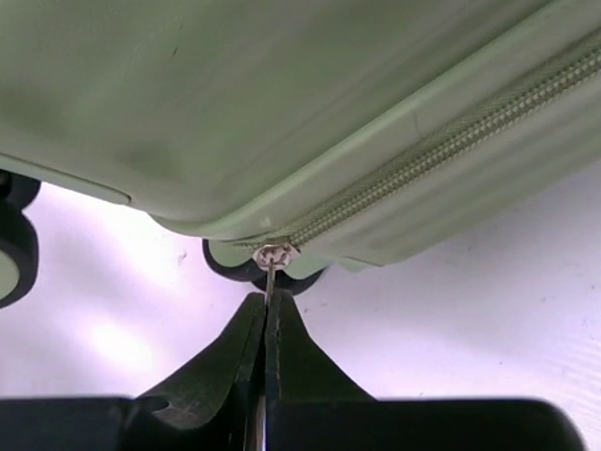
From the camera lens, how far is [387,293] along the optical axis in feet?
0.90

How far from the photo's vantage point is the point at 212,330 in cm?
33.6

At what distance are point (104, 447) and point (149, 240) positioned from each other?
36.9 centimetres

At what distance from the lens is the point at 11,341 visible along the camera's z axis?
46.1cm

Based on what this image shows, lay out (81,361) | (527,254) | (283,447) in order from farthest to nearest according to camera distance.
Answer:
(81,361)
(527,254)
(283,447)

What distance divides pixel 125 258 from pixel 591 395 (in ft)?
1.03

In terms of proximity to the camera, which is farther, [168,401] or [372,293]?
[372,293]

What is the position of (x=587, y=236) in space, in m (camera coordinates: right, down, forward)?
(0.125, 0.005, 0.230)

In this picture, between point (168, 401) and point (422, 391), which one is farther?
point (422, 391)

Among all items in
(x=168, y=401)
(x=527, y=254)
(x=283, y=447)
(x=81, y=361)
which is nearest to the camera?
(x=283, y=447)

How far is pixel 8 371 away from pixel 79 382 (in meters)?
0.10

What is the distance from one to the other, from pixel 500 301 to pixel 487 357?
0.03m

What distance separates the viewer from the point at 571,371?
222 mm

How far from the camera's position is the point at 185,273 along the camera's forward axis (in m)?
0.36

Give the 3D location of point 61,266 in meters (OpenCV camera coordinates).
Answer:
(-0.203, 0.035, 0.441)

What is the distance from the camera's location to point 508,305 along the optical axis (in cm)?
24.1

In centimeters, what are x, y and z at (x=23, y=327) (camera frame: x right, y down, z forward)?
(-24.5, 9.1, 45.5)

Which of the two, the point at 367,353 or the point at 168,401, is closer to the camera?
the point at 168,401

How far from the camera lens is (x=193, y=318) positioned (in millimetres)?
347

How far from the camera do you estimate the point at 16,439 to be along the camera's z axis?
0.103 ft

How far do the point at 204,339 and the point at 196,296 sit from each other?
3.0 cm

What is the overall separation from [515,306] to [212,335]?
185 mm

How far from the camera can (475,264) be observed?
0.25 metres
